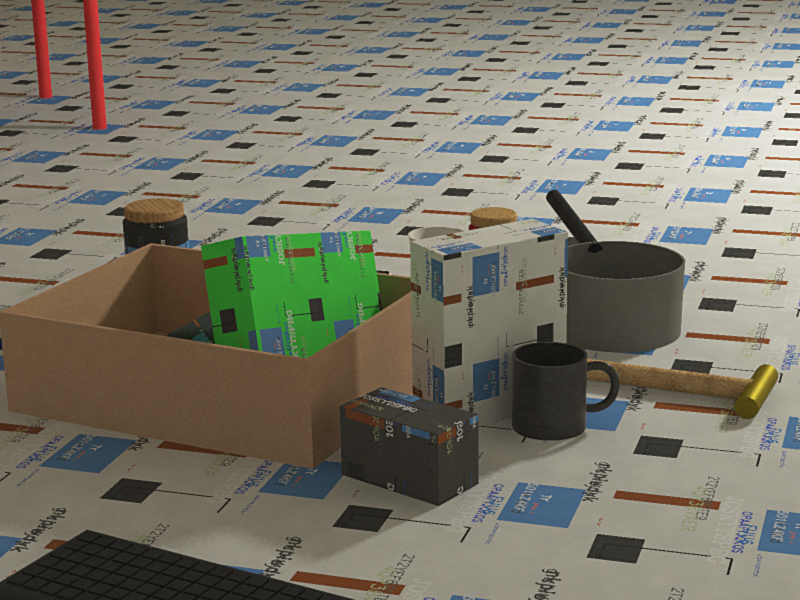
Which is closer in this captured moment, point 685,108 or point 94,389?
point 94,389

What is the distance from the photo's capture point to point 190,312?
2.14 metres

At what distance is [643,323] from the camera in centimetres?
206.5

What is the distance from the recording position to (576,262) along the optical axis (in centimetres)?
219.5

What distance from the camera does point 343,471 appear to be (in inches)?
68.27

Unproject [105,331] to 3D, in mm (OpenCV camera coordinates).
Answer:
(-321, 34, 1827)

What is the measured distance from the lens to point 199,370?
1784 millimetres

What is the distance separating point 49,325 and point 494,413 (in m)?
0.50

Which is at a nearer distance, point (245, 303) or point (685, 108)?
point (245, 303)

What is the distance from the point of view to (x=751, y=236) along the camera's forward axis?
2.55 meters

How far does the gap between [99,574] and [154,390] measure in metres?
0.35

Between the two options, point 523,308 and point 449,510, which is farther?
point 523,308

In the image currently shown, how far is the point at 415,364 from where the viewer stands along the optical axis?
1.86 metres

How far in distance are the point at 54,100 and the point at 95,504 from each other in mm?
2133

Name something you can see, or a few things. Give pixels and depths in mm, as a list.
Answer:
- mug [554, 390]: 1796 mm
- hammer [698, 383]: 1919 mm

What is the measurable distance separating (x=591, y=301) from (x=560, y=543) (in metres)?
0.54

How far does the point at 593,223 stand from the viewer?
2.64 meters

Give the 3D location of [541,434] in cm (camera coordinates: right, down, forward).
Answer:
(15.3, 14.5, 181.3)
